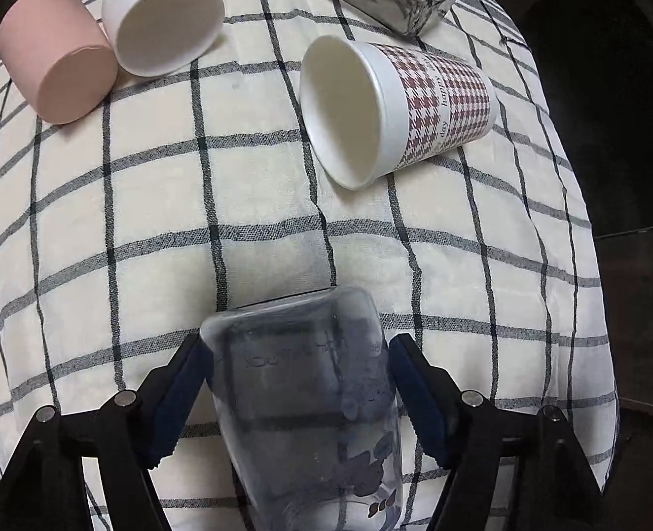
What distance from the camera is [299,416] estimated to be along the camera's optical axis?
0.096 meters

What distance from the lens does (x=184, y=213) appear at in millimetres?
142

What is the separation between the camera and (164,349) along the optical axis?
0.134m

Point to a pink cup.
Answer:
(55, 54)

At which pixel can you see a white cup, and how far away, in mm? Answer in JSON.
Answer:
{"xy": [163, 19], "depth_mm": 104}

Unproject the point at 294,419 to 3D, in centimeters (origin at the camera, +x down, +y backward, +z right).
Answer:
(5.4, -9.6, -1.0)

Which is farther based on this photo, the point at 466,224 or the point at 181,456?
the point at 466,224

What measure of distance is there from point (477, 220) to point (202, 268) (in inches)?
6.43

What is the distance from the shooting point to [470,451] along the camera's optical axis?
0.055m

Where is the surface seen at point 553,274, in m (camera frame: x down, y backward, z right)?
(0.008, -0.183, 0.174)

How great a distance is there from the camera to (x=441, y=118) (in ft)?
0.372

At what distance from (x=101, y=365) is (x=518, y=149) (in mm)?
312

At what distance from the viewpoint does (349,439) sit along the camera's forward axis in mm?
98

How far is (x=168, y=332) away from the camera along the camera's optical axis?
135 mm

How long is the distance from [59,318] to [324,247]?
0.159 metres

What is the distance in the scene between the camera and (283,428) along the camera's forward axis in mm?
95

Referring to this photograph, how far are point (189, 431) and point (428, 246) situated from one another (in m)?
0.166

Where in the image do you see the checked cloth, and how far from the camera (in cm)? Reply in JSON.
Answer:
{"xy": [154, 222], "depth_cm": 13.8}

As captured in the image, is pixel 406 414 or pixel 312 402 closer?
pixel 312 402

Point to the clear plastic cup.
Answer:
(306, 424)

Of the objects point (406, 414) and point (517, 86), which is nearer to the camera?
point (406, 414)

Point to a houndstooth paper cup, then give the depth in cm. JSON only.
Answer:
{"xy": [429, 108], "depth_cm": 10.7}
